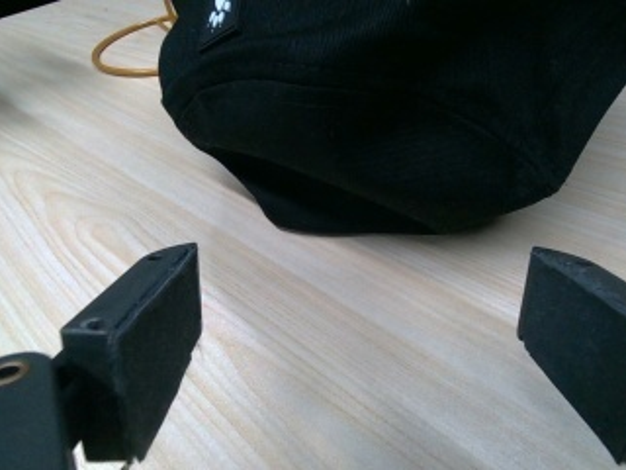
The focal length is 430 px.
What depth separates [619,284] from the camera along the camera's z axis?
7.5 cm

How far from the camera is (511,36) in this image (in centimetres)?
13.0

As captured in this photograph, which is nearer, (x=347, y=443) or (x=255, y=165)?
(x=347, y=443)

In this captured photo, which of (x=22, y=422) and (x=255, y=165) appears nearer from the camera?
(x=22, y=422)

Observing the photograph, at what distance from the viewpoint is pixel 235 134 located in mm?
158

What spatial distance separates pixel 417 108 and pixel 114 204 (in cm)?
16.7

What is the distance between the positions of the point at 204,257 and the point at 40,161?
159mm

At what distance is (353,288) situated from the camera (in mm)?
166

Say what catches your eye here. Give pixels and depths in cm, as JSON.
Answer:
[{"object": "cap", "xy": [413, 108], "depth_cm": 13.5}]

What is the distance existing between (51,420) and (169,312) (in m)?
0.031

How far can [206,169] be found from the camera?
238 millimetres

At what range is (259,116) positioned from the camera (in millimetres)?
147

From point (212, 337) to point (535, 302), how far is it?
11.1cm

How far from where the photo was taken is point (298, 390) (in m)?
0.139

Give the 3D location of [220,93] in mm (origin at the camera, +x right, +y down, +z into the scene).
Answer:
(-33, -50, 151)

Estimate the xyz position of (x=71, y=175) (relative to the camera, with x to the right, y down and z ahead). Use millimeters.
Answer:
(-143, -35, 253)

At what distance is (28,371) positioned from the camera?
0.199 ft

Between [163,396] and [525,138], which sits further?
[525,138]
